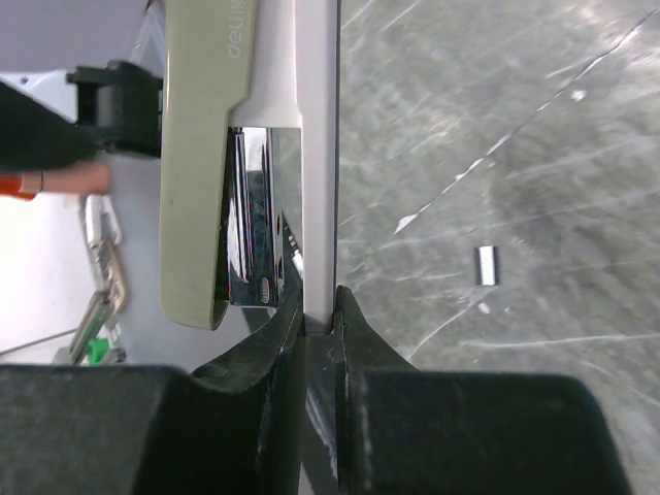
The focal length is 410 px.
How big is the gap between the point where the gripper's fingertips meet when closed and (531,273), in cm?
16.5

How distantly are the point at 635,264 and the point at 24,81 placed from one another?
0.502 m

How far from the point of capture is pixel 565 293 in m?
0.241

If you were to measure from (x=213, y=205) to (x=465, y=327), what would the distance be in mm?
229

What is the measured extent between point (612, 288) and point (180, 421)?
0.254 metres

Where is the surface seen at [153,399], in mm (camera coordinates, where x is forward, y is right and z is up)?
(32, -15, -12)

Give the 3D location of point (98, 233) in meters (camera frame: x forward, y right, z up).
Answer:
(0.723, -0.429, 0.021)

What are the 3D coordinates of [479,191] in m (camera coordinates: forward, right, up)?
(0.276, 0.096, 0.037)

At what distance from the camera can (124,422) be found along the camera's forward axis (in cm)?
3.1

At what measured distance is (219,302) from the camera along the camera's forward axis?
0.117 metres

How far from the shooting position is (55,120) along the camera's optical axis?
0.467 ft

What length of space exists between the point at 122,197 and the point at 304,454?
0.751m

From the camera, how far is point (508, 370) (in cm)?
26.5

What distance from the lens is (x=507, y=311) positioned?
0.265 meters

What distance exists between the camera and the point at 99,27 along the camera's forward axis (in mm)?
624

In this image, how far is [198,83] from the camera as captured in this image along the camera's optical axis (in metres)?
0.098

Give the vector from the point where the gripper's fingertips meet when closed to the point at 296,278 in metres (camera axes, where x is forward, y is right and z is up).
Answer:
(0.251, -0.035, -0.015)

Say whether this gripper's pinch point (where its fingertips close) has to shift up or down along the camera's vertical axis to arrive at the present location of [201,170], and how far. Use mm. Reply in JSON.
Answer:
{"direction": "up", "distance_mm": 37}

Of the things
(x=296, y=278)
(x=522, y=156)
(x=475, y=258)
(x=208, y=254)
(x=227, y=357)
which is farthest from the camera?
(x=296, y=278)

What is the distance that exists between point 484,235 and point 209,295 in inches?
8.30

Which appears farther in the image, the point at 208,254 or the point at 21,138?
the point at 21,138

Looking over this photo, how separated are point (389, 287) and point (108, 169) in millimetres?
673

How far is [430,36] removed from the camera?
0.977 feet

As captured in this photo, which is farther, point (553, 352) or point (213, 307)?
point (553, 352)

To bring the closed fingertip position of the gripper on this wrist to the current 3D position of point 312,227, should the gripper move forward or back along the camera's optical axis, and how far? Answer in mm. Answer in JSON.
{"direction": "back", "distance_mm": 43}

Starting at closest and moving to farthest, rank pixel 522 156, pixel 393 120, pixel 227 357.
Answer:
pixel 227 357
pixel 522 156
pixel 393 120

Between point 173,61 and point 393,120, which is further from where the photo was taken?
point 393,120
